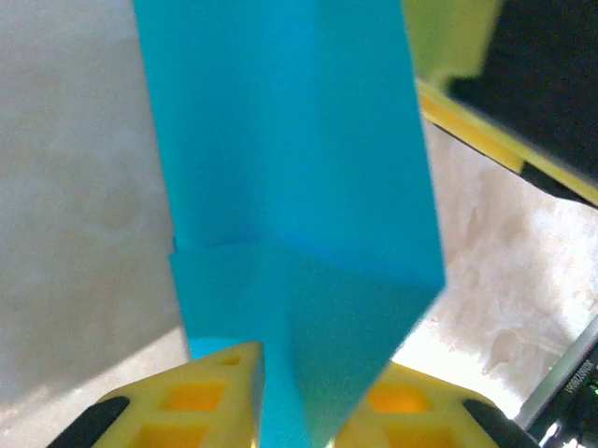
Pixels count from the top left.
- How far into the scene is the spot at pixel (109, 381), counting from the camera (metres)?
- Around 0.097 meters
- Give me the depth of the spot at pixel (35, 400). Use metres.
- Around 0.088 meters
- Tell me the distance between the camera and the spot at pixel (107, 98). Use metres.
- Around 0.083 meters
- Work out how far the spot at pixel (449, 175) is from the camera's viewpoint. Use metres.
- Around 0.160 meters
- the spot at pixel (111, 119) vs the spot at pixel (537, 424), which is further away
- The spot at pixel (537, 424)
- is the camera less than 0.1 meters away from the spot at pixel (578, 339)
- No
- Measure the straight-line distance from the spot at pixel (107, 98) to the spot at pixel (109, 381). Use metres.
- Around 0.072 meters
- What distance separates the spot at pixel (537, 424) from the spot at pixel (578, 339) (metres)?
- Around 0.080 meters
